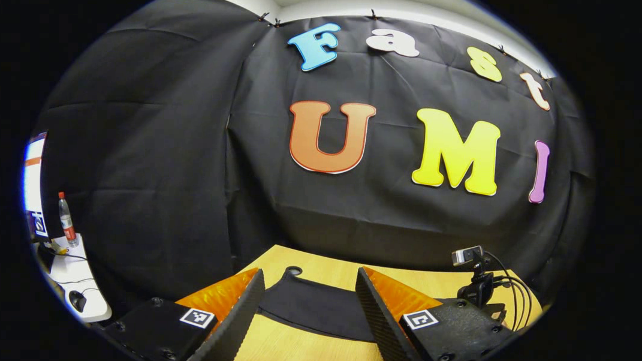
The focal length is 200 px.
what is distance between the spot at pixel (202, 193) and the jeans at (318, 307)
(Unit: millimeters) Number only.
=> 634
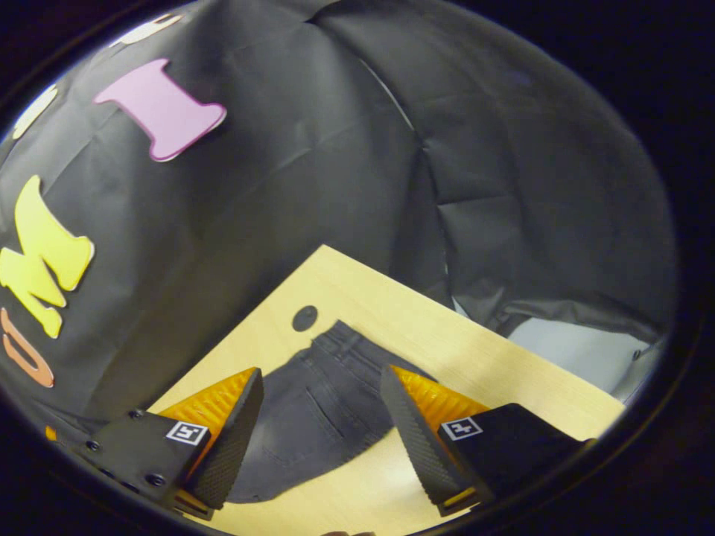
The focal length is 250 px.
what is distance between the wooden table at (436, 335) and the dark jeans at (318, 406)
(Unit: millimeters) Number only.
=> 171
